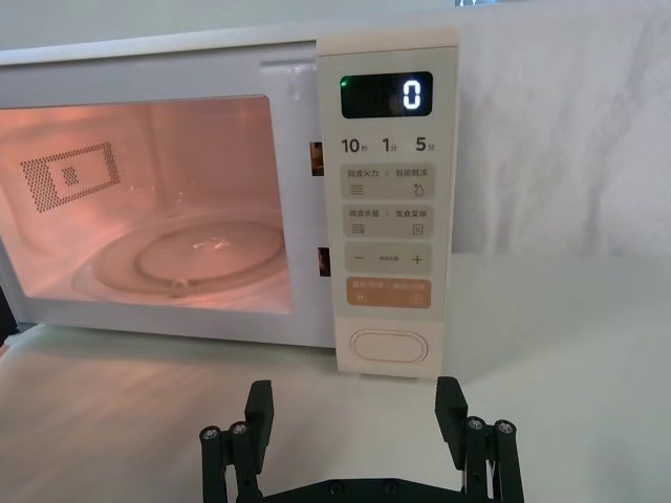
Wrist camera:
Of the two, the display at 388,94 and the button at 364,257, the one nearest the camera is the display.
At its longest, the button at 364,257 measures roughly 57 mm.
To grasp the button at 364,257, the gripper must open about 21 mm.
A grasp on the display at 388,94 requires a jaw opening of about 23 mm.
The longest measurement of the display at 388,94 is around 52 mm.
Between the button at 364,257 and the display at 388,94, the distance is 104 mm.
